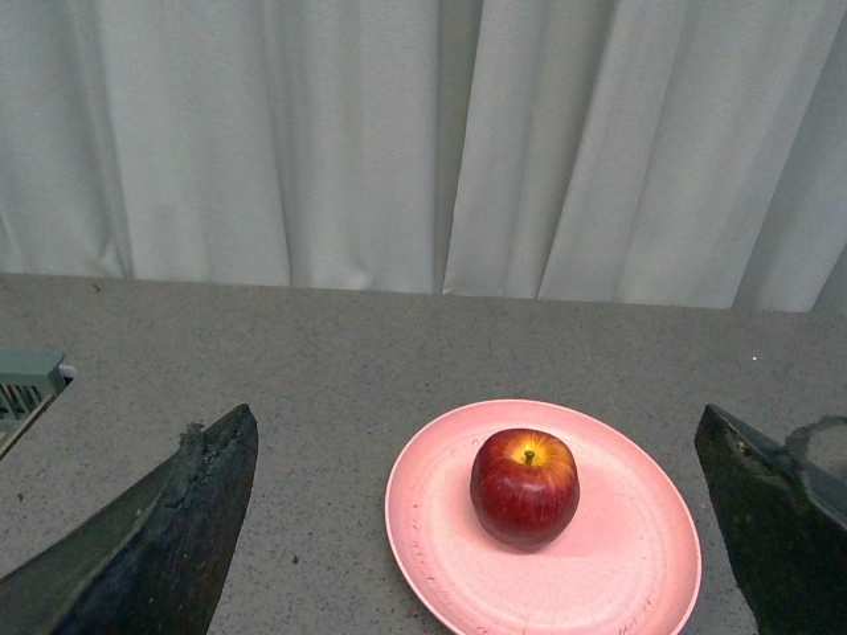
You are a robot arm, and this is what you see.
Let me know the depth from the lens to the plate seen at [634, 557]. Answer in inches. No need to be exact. 15 inches.
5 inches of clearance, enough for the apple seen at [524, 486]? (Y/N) Y.
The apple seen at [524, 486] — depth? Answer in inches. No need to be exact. 14 inches.
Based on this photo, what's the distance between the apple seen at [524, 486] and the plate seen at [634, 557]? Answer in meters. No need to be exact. 0.11 meters.
